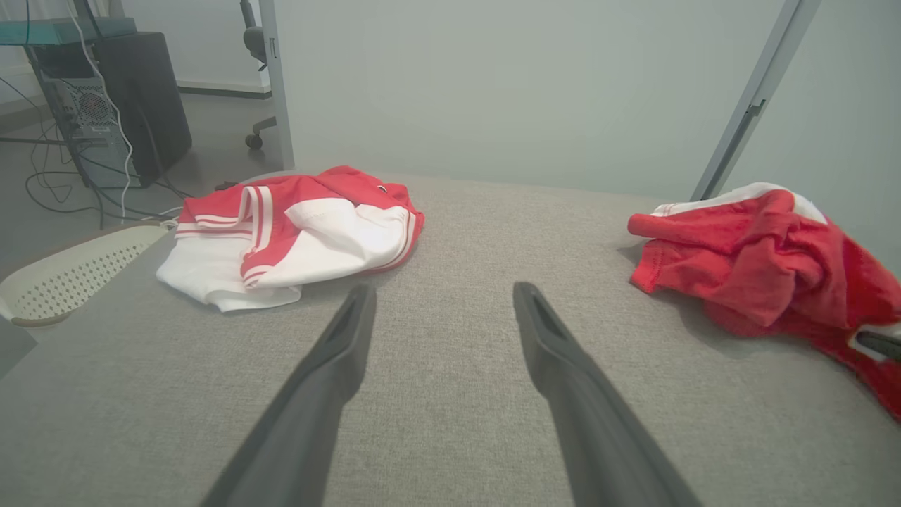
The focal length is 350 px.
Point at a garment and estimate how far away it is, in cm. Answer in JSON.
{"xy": [759, 260], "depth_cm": 23.6}
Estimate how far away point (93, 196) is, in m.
1.12
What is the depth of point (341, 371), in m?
0.08
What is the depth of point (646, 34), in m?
0.64
